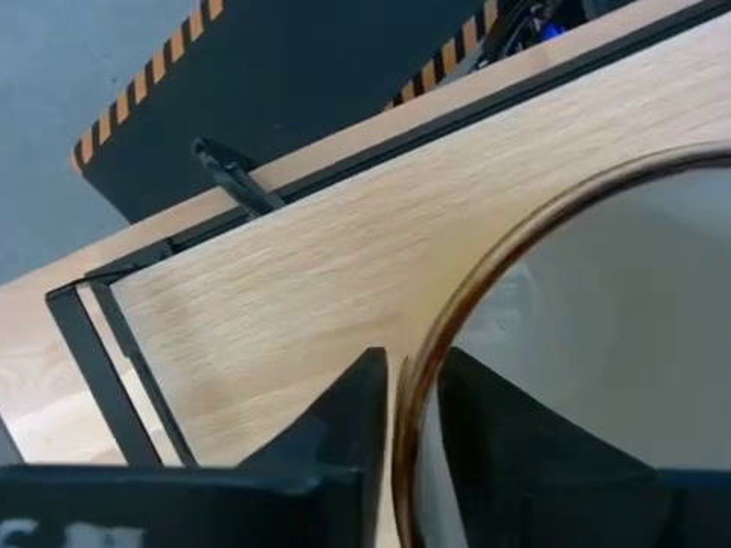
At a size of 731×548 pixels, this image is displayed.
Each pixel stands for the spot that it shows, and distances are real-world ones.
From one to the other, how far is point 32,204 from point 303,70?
2.399 feet

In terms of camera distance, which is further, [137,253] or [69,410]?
[69,410]

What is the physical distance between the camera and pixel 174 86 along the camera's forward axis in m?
1.110

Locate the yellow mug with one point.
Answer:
(664, 321)

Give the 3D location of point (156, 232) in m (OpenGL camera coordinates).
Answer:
(-0.139, 0.028, -0.326)

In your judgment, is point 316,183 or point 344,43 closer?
point 316,183

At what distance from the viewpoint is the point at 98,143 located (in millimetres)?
1132

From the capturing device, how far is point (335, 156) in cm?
32.0

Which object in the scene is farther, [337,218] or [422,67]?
[422,67]

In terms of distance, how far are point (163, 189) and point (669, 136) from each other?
1.138 meters

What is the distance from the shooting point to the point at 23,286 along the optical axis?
0.340 m

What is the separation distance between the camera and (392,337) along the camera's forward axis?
18.7 cm

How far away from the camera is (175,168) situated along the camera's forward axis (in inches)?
44.72

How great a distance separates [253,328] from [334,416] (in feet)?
0.404

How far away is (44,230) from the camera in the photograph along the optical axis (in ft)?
3.899

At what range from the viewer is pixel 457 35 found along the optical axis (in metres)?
1.076

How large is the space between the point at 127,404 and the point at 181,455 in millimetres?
39

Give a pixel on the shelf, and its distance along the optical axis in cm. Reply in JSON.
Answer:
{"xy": [375, 229], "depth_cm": 18.2}

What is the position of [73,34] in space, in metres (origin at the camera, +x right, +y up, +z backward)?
(-0.674, 0.554, -1.130)
